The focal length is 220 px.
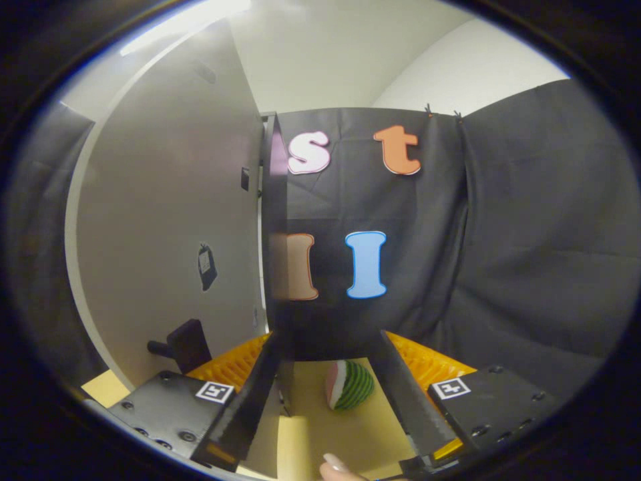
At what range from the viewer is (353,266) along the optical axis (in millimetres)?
752

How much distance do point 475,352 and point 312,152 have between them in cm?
101.7

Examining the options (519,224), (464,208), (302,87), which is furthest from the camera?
(302,87)

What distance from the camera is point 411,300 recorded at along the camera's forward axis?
70.3cm

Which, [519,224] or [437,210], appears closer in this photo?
[519,224]

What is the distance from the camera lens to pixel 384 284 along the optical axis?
28.95 inches

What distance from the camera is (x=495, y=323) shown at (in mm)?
480

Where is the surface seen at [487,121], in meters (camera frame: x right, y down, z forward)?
(0.569, -0.493, 0.479)

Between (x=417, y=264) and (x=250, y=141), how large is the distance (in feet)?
2.127

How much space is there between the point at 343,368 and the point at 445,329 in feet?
1.416

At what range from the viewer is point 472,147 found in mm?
582

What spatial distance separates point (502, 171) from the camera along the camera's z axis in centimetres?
47.2

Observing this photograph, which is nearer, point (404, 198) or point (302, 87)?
point (404, 198)

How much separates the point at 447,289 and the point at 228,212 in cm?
75.5

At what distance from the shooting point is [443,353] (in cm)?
68.0

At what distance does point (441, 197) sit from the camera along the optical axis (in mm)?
649

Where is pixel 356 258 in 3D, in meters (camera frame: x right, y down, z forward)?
(0.125, 0.073, 0.747)
